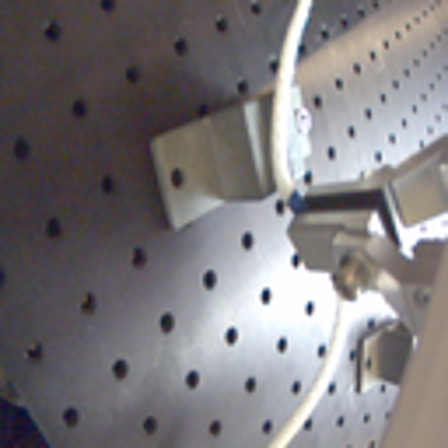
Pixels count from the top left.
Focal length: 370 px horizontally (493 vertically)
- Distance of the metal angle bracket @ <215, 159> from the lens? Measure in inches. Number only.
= 6.1
